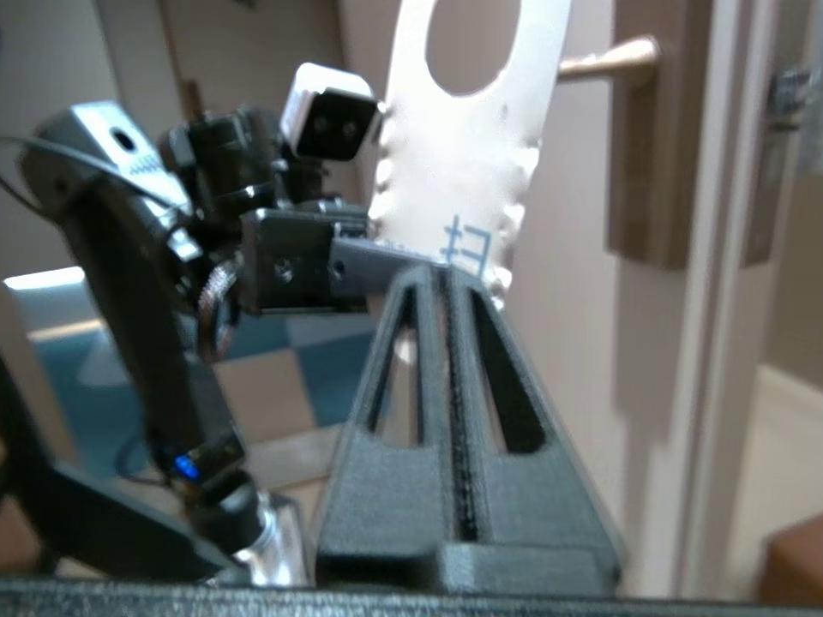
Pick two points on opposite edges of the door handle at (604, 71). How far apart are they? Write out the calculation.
Real size ~ 6.3 cm
Opposite edges: (568, 82), (659, 55)
Size in pixels = sqrt((659 - 568)**2 + (82 - 55)**2) = 95 px
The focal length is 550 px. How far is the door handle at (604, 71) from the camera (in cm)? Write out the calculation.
Distance from the camera = focal length * real size / size in pixels = 550 * 6.3 / 95 = 36.5 cm
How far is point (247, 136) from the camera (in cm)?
33.8
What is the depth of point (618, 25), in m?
0.410
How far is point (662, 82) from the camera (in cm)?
37.9
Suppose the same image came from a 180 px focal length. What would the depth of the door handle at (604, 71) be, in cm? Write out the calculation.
Distance from the camera = focal length * real size / size in pixels = 180 * 6.3 / 95 = 11.9 cm
